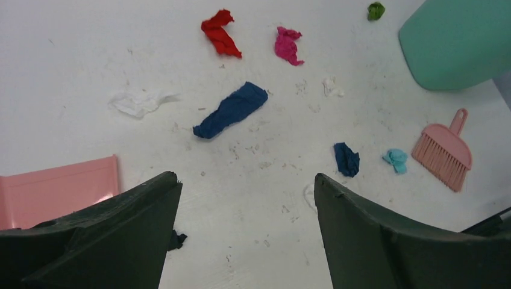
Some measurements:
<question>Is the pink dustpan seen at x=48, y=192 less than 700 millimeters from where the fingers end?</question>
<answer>Yes</answer>
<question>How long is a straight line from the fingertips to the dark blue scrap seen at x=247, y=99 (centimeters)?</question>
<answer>31.3</answer>
